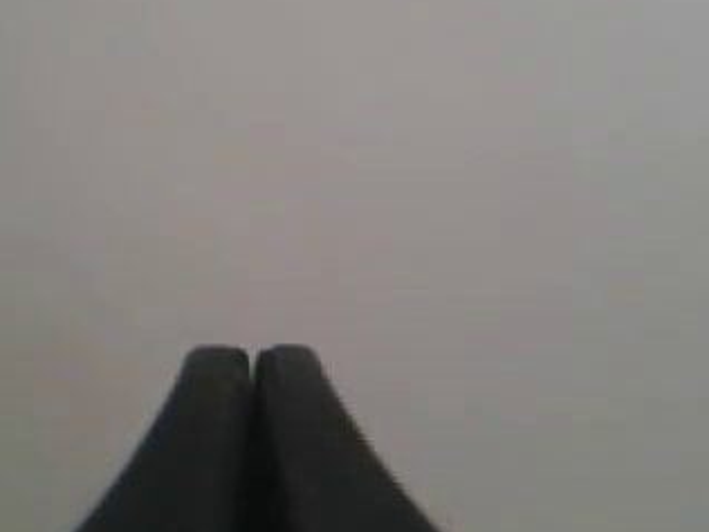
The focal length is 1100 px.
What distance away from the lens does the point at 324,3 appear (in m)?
0.405

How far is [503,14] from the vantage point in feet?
1.335

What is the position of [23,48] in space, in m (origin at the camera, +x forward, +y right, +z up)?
(0.394, -0.122, 0.080)

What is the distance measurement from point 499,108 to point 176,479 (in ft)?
1.109

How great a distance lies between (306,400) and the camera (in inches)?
4.16

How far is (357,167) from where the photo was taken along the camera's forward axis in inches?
16.36

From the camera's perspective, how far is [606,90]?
16.25 inches

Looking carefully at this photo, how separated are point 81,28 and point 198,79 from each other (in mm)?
47

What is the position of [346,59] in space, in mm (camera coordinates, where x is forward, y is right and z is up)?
(409, -2, 77)

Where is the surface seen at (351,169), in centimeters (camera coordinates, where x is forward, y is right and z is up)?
(41.6, -0.1, 3.6)

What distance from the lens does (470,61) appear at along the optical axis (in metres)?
0.409

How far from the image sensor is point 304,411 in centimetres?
10.3

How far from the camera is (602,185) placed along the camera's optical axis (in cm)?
42.0

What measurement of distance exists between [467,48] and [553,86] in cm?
3.4

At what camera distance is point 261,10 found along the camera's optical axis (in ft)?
1.326
